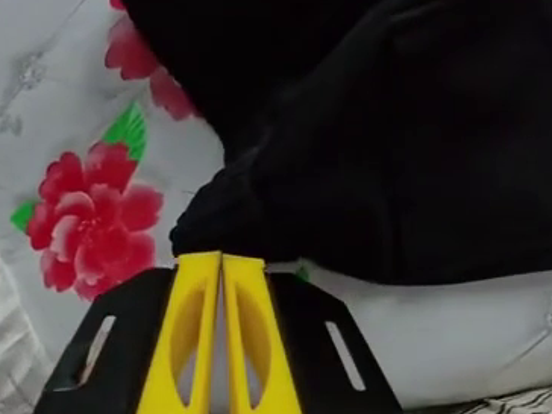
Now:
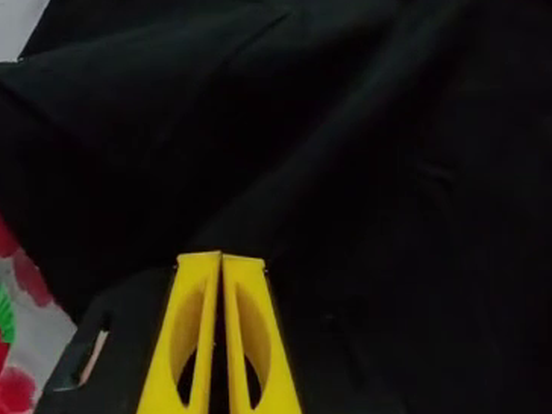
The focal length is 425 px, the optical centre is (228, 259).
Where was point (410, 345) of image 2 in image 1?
[540, 136]
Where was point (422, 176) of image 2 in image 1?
[538, 2]
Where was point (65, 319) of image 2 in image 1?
[208, 131]
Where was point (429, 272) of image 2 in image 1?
[551, 77]
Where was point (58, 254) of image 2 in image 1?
[211, 55]
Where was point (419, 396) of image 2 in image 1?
[551, 184]
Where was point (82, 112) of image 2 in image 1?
out of view
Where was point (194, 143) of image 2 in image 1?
out of view
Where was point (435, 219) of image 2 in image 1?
[551, 36]
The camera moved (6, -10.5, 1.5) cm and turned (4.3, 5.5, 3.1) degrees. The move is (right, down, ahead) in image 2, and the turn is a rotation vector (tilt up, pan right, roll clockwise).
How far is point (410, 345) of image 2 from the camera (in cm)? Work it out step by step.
Same point in image 1: (540, 136)
Lens distortion: too large to triangulate
Estimated depth ≈ 20.0 cm
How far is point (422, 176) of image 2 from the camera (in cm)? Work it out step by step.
Same point in image 1: (538, 2)
Lens distortion: too large to triangulate
Estimated depth ≈ 19.7 cm
